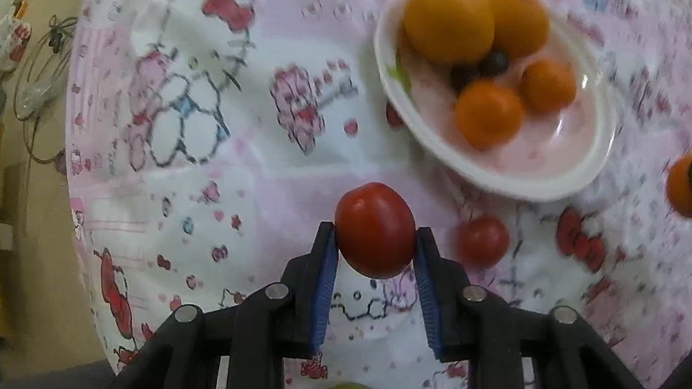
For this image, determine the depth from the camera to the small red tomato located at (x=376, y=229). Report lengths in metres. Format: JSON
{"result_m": 0.110}
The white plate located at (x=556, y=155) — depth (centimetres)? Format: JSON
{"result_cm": 19.6}
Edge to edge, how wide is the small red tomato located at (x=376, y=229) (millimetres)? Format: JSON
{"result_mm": 31}
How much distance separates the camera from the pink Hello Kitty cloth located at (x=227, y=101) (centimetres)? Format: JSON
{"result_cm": 16.9}
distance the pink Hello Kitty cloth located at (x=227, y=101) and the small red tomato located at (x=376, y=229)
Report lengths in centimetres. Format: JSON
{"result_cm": 12.3}
